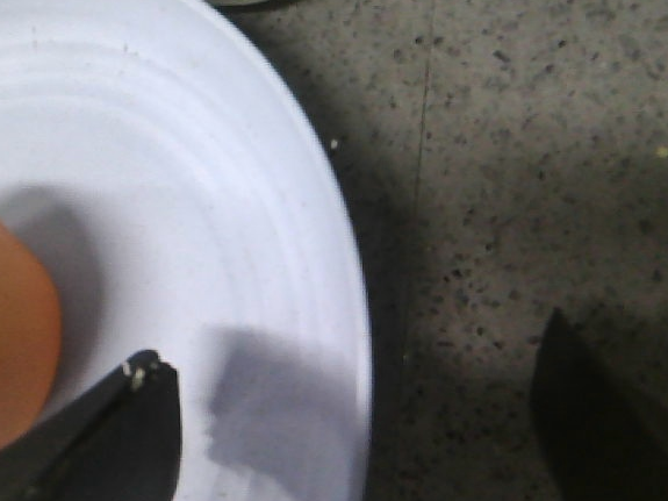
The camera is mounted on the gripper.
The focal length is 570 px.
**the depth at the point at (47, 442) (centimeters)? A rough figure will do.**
about 8 centimeters

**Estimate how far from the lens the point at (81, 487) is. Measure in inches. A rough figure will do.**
about 3 inches

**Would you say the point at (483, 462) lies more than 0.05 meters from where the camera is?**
yep

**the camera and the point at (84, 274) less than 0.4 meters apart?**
yep

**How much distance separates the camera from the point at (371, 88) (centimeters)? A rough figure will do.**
about 15 centimeters

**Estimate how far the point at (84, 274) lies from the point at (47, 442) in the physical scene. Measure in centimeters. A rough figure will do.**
about 9 centimeters

